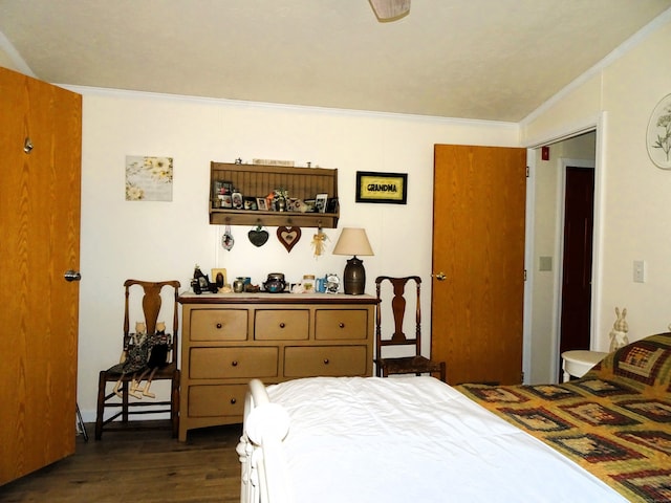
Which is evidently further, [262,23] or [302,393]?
[262,23]

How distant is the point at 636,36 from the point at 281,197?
7.93 ft

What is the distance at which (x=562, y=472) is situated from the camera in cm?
97

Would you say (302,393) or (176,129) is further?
(176,129)

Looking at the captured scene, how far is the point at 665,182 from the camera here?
7.65 ft

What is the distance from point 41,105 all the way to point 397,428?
2.42 meters

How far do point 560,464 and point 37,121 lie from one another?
2.72 m

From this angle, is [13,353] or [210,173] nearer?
[13,353]

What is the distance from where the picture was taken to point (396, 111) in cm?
343

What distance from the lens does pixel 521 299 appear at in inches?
138

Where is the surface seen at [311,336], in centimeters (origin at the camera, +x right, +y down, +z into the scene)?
(-16, 57, 289)

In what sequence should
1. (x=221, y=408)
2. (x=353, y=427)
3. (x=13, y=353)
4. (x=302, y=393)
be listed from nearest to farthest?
(x=353, y=427), (x=302, y=393), (x=13, y=353), (x=221, y=408)

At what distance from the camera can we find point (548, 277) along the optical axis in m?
3.70

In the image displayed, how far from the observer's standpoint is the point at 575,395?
5.36ft

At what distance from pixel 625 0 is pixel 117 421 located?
4032 mm

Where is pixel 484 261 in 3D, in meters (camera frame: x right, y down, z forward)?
(1.20, 0.08, 3.46)

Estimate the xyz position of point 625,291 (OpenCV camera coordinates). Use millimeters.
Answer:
(1740, 242, 2594)

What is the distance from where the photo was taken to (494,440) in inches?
44.4

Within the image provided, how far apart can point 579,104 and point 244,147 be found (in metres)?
2.40

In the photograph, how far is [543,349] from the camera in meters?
3.69

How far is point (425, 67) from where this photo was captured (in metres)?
2.80

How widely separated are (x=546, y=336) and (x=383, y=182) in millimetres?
1933

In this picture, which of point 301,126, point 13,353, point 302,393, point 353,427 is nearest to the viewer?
point 353,427
